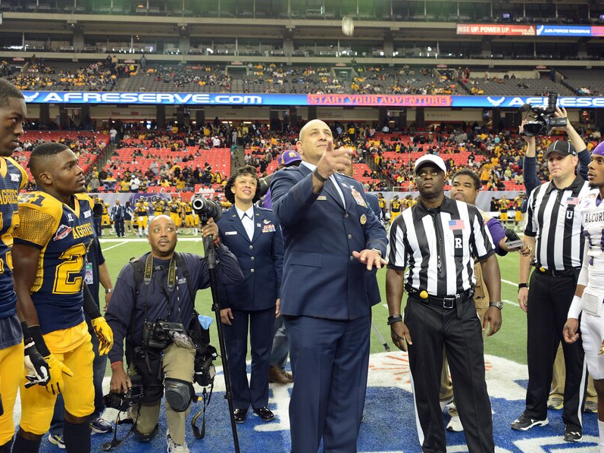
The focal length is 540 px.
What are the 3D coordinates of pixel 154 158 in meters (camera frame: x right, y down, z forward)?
(-9.00, -4.16, 33.89)

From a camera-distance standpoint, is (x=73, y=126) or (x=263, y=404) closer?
(x=263, y=404)

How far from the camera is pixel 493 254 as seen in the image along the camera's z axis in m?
3.93

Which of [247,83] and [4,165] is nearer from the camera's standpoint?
[4,165]

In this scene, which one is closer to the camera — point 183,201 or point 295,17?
point 183,201

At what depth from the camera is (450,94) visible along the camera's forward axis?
39042 millimetres

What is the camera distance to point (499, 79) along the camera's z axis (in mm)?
41945

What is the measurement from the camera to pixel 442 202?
3.85 metres

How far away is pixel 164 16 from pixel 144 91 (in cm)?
885

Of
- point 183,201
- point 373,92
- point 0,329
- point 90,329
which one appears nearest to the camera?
point 0,329

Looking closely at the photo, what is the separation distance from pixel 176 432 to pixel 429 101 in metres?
37.2

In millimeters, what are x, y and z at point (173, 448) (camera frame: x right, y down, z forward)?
(-917, 1590, 3880)

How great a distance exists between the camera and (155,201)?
23.5 meters

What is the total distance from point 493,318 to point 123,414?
302cm

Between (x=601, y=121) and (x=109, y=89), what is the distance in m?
36.9

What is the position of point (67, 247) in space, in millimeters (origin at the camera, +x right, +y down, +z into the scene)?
(-1401, 127, 3328)

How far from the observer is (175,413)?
3.89 meters

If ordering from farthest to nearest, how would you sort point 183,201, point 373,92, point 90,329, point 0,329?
point 373,92 > point 183,201 > point 90,329 > point 0,329

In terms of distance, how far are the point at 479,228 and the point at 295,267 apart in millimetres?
1415

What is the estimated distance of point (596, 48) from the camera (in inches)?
1758

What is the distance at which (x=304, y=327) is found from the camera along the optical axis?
3428 mm

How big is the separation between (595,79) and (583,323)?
46.0m

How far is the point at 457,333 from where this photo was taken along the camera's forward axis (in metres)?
3.62
